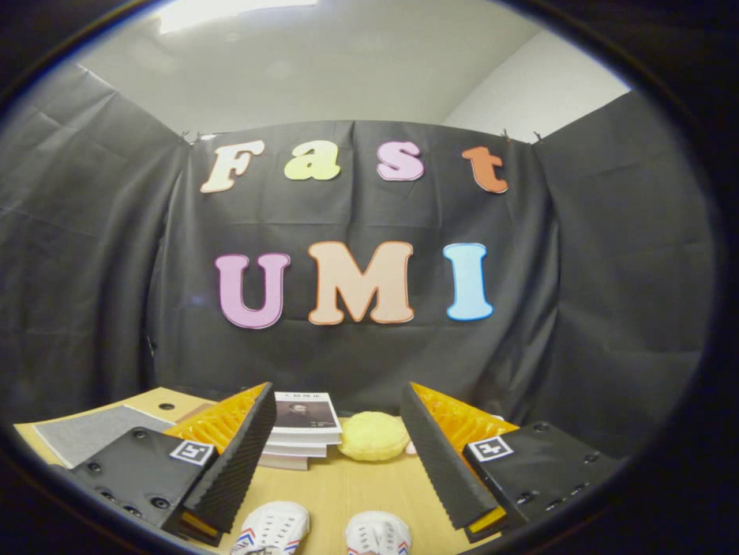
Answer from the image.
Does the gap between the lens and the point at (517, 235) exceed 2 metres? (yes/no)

No.

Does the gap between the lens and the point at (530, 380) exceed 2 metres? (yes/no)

No.

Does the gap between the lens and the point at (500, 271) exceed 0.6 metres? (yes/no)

Yes.

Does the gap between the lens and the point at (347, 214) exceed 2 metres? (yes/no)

No.

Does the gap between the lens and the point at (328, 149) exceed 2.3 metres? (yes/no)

No.

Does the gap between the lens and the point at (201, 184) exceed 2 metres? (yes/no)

No.

